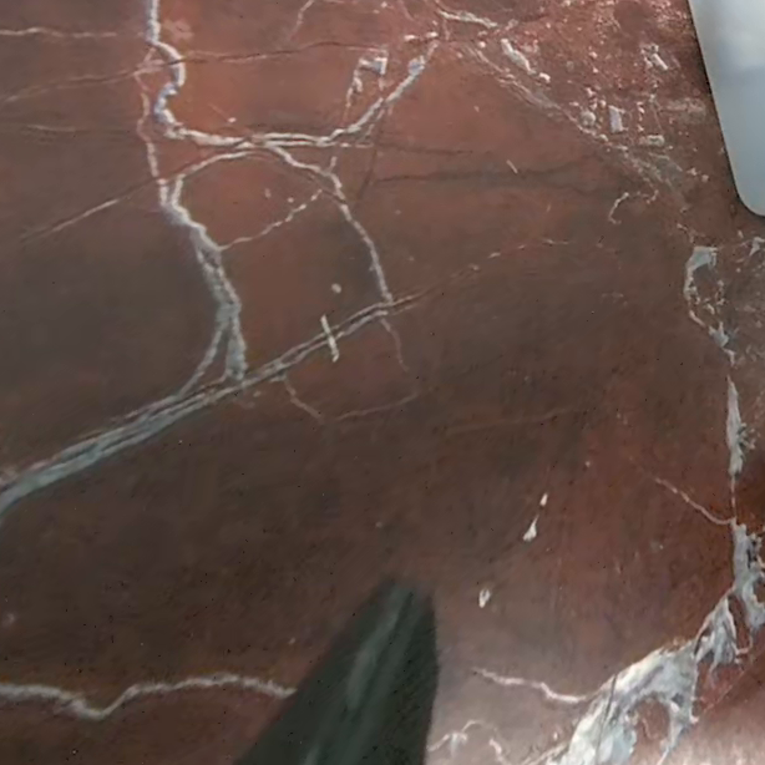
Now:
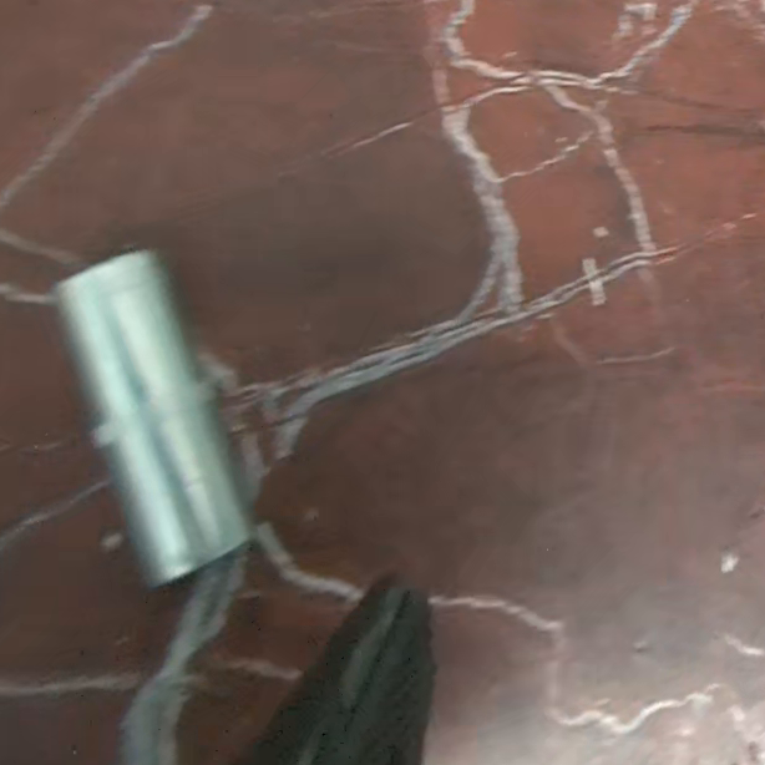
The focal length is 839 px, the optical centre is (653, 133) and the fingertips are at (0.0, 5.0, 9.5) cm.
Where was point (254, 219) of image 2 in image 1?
out of view
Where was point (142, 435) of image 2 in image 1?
out of view
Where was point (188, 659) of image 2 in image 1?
out of view
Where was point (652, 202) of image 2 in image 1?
[390, 252]
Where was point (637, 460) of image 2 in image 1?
[380, 510]
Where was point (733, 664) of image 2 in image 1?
[490, 697]
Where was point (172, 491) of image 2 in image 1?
out of view
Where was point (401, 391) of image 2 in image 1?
[113, 477]
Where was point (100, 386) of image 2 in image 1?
out of view
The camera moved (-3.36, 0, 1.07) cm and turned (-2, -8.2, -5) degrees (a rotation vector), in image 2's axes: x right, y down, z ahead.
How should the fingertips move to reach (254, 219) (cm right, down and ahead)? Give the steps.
Match in image 1: out of view, so can't triangulate
Estimated depth ≈ 15.9 cm
Right of the camera = (x - centre x) * depth / focal length = (254 - 653) * 15.9 / 839 = -7.6 cm
Down from the camera = (y - centre y) * depth / focal length = (219 - 133) * 15.9 / 839 = 1.6 cm
From the fingertips = (right, down, depth) - fingertips = (-7.6, 1.6, 15.9) - (0.0, 5.0, 9.5) = (-7.6, -3.4, 6.4) cm
Between the fingers? no
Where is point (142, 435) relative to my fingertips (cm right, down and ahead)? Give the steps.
Match in image 1: out of view, so can't triangulate
Estimated depth ≈ 13.1 cm
Right of the camera ≈ -8.0 cm
Down from the camera ≈ 4.4 cm
From the fingertips = (right, down, depth) - fingertips = (-8.0, 4.4, 13.1) - (0.0, 5.0, 9.5) = (-8.0, -0.6, 3.6) cm
Between the fingers? no
